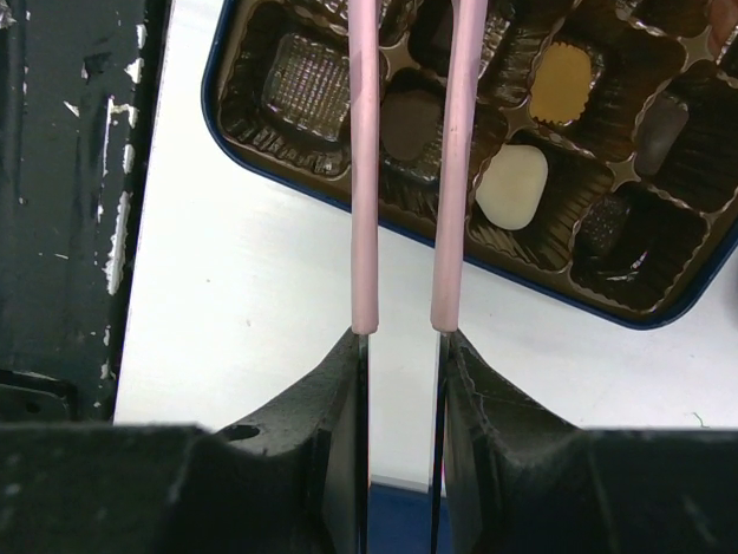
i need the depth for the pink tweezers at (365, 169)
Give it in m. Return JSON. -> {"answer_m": 0.119}
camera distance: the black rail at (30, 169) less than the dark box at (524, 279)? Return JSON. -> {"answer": false}
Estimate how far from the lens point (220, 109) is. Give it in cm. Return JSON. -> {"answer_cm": 15.5}
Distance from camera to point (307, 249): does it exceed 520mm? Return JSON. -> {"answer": false}
